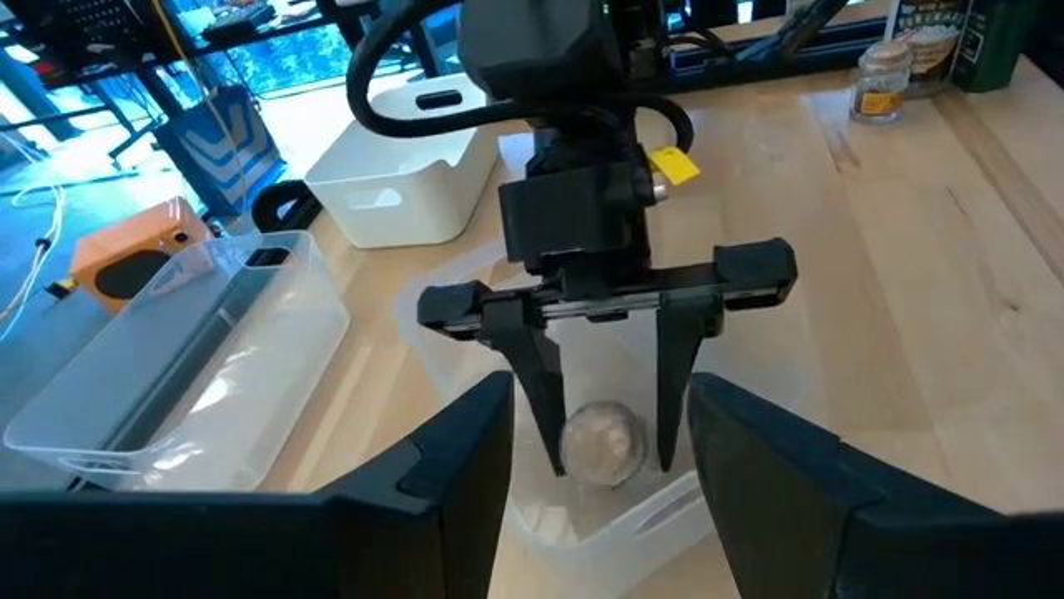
<question>Tell me the width of the jar located at (602,441) in the real world. Answer in meters. Just the number.</question>
<answer>0.038</answer>
<question>What is the distance between the camera and the jar located at (602,441) in meters? Just the number.</question>
<answer>0.237</answer>
